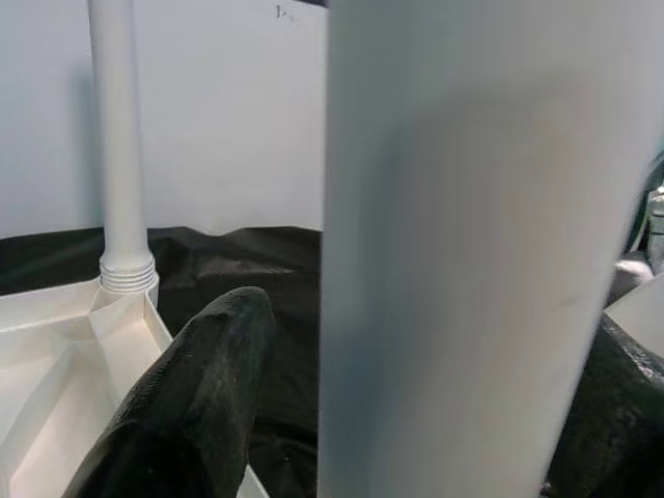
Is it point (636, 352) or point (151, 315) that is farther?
point (151, 315)

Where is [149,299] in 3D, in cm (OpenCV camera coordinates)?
(-18.7, 5.2, 42.2)

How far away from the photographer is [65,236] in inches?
19.09

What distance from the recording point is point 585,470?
63 millimetres

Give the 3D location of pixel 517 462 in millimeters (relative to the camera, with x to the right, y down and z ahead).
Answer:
(26, 31, 60)

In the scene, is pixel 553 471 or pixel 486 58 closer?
pixel 486 58

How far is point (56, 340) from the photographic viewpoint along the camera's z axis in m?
0.364

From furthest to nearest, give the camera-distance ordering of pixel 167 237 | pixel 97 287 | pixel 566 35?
pixel 167 237
pixel 97 287
pixel 566 35

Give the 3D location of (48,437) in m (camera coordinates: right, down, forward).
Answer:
(-0.201, 0.132, 0.292)

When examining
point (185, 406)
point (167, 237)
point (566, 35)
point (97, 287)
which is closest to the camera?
point (566, 35)

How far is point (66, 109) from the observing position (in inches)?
17.39

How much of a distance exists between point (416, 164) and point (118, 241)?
1.460ft

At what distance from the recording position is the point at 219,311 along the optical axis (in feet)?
0.265

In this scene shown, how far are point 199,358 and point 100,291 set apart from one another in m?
0.406

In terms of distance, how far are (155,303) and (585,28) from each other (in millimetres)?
455

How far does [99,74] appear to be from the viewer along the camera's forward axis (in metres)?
0.389

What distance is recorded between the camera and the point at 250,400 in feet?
0.240

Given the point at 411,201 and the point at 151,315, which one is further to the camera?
the point at 151,315

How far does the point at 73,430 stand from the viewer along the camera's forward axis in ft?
0.994

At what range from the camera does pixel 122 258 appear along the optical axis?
0.429m

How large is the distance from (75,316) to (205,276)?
0.581 ft
